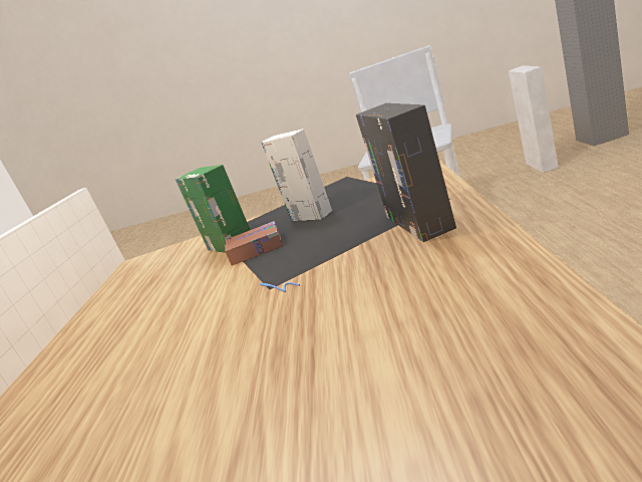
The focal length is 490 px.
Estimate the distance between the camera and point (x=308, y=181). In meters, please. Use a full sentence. Point (x=308, y=181) sits 0.991 meters from the camera.
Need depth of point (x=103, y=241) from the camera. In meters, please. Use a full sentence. Point (x=103, y=241) lies at roughly 1.191 meters from the camera.
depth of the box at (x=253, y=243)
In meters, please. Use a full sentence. The image puts the box at (x=253, y=243) at a depth of 0.936 meters.
